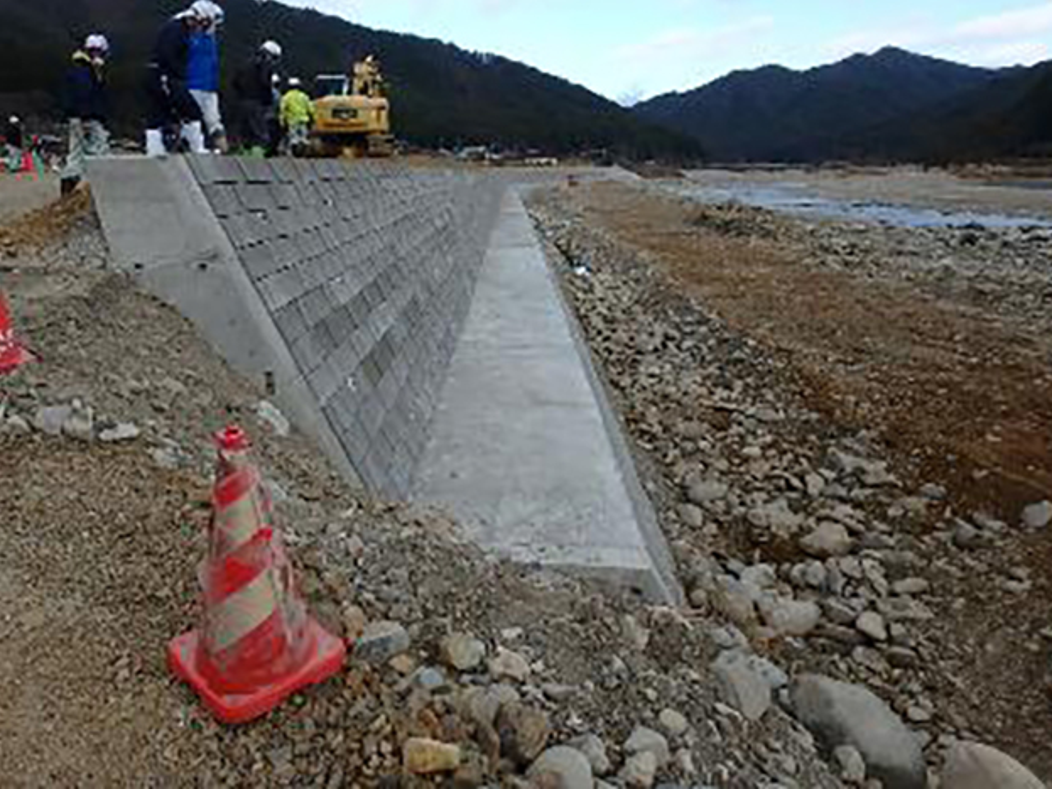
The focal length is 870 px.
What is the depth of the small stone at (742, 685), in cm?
318.2
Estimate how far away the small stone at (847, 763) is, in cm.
318.9
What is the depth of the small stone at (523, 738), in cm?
255.5
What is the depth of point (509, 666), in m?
2.81
